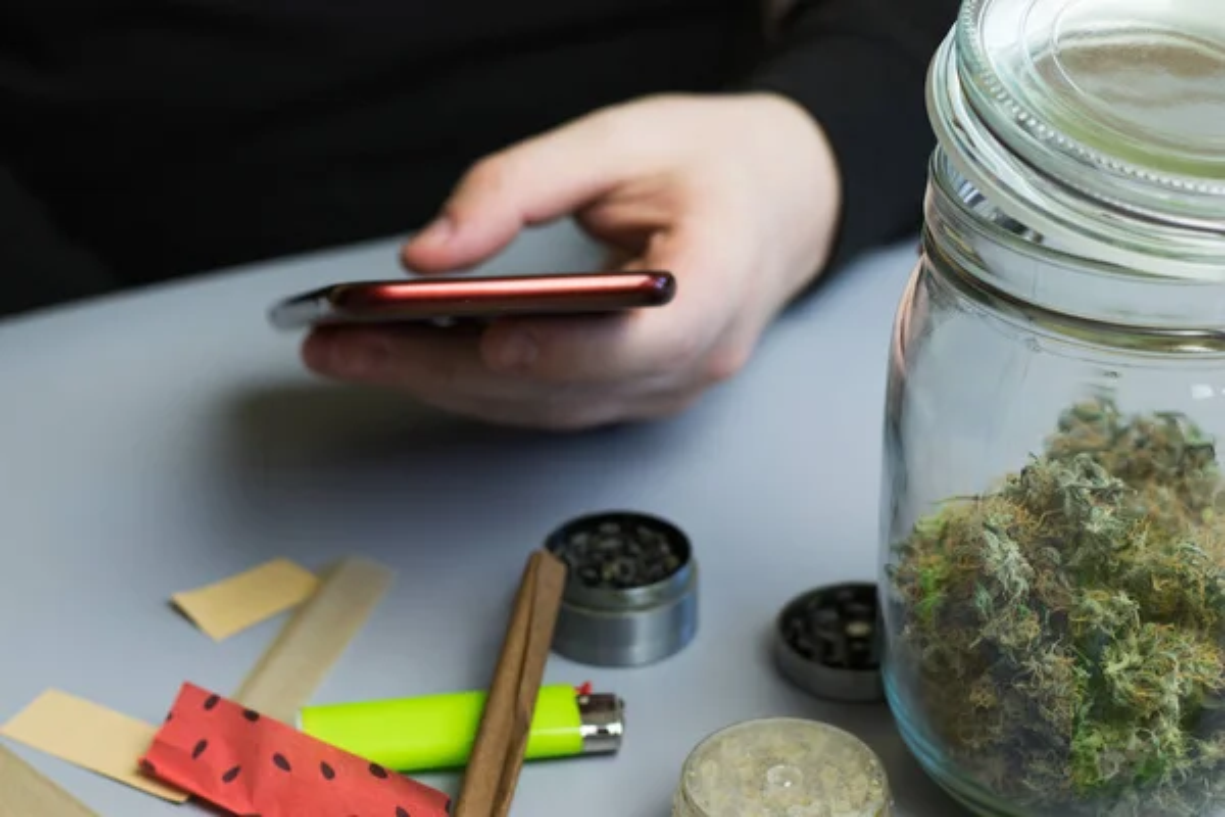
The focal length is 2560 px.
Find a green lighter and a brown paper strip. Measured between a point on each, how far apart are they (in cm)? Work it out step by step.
Green lighter: pixel (458, 726), depth ≈ 69.4 cm
Brown paper strip: pixel (315, 640), depth ≈ 73.9 cm
Offset across the image ≈ 4.8 cm
Depth offset = 73.9 − 69.4 = 4.5 cm
Total distance = √(offset across the image² + depth offset²) = √(4.8² + 4.5²) = 6.6 cm
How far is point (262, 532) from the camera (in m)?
0.791
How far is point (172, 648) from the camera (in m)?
0.738
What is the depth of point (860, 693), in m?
0.714
